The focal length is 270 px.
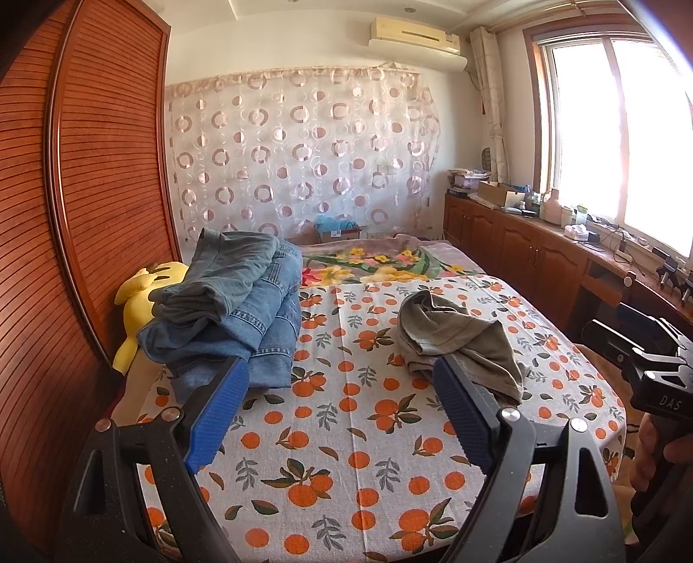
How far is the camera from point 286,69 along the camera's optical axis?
4.980 ft

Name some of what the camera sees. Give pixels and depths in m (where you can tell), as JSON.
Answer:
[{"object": "yellow plush toy", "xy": [139, 303], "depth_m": 0.605}, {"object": "wooden wardrobe", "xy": [87, 195]}]

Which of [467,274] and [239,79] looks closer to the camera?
[467,274]

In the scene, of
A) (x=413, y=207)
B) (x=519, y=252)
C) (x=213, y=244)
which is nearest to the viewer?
(x=213, y=244)

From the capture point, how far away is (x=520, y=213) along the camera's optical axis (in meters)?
1.501

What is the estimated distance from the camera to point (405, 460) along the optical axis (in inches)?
8.62

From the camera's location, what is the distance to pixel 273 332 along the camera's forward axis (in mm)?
332

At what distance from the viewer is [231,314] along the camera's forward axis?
11.04 inches

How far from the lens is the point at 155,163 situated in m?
0.898

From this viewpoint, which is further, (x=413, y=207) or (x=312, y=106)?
(x=413, y=207)

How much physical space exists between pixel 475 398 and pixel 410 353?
25.2cm

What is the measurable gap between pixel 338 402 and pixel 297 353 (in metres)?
0.105

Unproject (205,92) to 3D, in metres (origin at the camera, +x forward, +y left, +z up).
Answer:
(1.472, 1.064, 1.576)

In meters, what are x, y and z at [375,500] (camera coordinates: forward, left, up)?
(0.183, -0.031, -0.186)

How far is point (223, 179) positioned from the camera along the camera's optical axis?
1841 mm

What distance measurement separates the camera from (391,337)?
395 millimetres

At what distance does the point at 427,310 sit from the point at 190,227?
2168 millimetres

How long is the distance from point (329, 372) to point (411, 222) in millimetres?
2133
